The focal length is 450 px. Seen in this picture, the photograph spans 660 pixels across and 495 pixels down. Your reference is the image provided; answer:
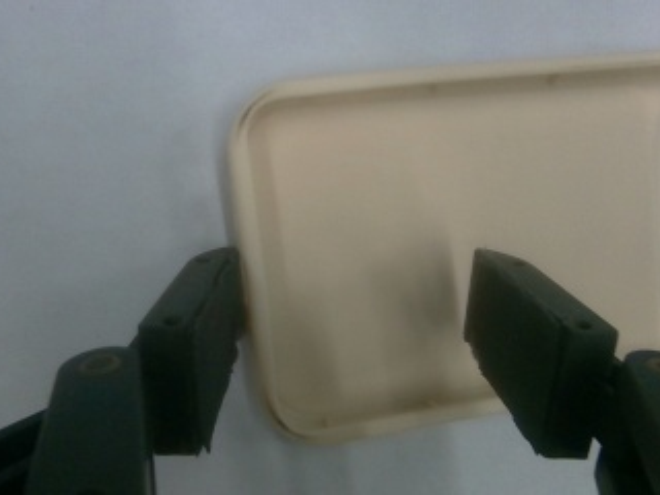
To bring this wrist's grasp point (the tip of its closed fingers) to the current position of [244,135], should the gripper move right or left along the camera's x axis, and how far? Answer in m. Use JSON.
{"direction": "left", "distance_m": 0.025}

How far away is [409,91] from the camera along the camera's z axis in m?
0.112

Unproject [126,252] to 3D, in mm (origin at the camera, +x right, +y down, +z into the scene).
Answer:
(-47, 1, 102)

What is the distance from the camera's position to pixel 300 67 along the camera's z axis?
107mm

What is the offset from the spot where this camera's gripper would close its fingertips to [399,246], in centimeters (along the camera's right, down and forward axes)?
(1.3, -0.7, 0.1)

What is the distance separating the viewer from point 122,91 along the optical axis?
0.327 feet

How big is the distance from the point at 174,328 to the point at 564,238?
10.5 centimetres

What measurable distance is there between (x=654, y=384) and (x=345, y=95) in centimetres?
8.3

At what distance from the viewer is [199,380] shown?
64 millimetres

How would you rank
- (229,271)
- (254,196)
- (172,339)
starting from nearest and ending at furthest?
(172,339)
(229,271)
(254,196)

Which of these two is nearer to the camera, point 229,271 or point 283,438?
point 229,271

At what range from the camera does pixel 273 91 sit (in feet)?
0.347

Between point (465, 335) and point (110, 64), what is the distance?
0.323 feet

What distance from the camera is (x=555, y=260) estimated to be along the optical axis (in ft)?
0.401

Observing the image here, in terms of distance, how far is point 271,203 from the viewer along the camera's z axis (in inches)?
4.23

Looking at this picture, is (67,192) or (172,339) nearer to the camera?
(172,339)

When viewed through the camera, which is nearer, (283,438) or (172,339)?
(172,339)

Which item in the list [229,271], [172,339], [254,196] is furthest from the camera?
[254,196]

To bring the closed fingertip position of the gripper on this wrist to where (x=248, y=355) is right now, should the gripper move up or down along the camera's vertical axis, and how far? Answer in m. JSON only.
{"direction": "down", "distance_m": 0.020}

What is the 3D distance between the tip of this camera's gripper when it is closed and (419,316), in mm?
22

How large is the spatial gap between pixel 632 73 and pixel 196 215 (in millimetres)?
120

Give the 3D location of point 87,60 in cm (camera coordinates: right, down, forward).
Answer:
(-5.4, -4.2, 9.8)

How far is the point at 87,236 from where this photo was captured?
0.330ft

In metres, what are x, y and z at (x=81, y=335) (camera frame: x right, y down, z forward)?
(-0.058, 0.020, 0.102)

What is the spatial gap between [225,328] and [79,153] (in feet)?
0.185

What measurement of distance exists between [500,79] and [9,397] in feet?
0.465

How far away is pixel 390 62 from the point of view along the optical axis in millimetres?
110
